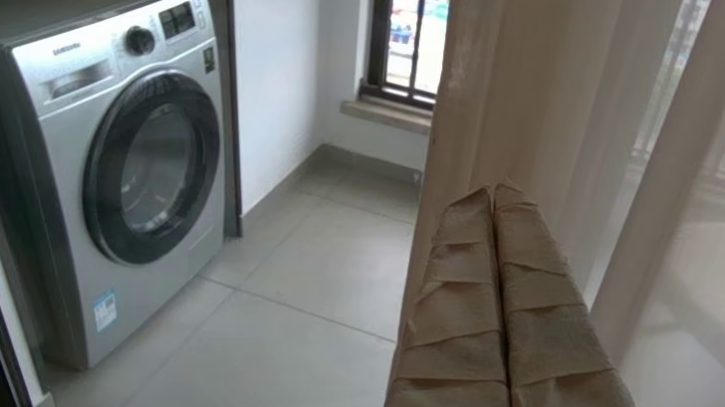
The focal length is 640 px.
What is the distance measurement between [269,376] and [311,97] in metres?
1.048

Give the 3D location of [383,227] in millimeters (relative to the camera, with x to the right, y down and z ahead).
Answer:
(82, 84, 2138)

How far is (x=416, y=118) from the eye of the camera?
2.295 metres

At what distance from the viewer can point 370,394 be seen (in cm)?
160.3

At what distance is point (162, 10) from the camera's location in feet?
4.948

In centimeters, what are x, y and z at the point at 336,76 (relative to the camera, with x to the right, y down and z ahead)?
(-7.9, -44.3, 232.6)

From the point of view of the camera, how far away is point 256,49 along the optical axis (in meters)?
1.911

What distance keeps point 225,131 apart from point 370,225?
0.567 meters

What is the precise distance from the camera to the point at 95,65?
1357mm

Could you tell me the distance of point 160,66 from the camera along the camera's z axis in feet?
4.927

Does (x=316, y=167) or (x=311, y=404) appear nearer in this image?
(x=311, y=404)

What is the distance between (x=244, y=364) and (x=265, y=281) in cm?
31.3

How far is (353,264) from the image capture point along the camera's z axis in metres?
1.997

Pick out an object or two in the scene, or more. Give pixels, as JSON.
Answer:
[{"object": "cream-beige drape", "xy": [514, 35]}]

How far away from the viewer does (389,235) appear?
2.109m

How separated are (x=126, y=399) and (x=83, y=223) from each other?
0.451 m

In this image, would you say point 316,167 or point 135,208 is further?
point 316,167
